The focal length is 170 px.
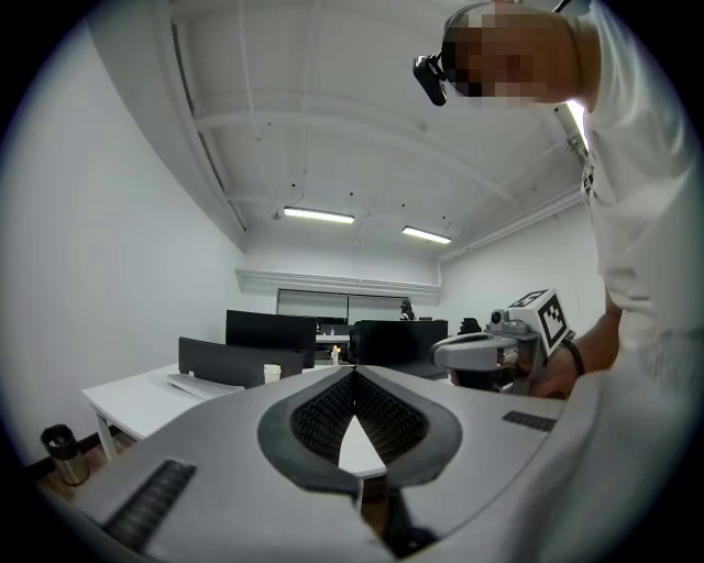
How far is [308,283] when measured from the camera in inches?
152.93

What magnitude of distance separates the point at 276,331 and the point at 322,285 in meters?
2.961

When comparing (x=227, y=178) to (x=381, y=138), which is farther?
(x=227, y=178)

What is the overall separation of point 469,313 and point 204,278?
5.483 m

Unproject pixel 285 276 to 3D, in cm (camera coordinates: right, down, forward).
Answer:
(-154.1, -5.2, 359.1)

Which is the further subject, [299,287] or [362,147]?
[299,287]

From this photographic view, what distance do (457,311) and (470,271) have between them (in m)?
1.124

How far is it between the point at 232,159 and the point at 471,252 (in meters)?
5.477

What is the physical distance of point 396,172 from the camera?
2466 mm

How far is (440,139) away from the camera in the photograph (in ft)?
5.783

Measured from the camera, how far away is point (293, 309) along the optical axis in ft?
13.515

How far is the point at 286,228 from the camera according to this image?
13.377 ft

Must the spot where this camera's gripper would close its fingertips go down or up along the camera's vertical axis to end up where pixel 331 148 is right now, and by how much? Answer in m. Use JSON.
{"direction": "up", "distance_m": 2.003}

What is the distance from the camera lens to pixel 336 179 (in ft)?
8.871

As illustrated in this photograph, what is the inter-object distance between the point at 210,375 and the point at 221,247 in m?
2.708

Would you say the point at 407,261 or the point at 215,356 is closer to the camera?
the point at 215,356

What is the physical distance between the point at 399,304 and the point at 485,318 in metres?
2.352

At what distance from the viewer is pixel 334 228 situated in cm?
412.9

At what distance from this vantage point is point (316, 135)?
1867 mm

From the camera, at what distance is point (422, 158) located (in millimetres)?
2141

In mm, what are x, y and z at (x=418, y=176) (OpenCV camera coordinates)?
(1132, -1786, 2503)

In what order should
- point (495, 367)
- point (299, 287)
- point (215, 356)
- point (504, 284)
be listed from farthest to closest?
point (299, 287)
point (504, 284)
point (215, 356)
point (495, 367)

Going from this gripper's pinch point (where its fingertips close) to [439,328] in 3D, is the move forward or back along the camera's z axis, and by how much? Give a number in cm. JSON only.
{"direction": "forward", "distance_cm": 89.1}

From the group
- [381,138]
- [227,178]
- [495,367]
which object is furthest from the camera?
[227,178]

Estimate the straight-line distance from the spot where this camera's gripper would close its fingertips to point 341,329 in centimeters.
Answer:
424.6

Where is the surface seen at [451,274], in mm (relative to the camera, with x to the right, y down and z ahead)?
(2786, -127, 4301)

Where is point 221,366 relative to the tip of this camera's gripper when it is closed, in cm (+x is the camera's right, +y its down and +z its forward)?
(-80.3, 47.9, 66.2)
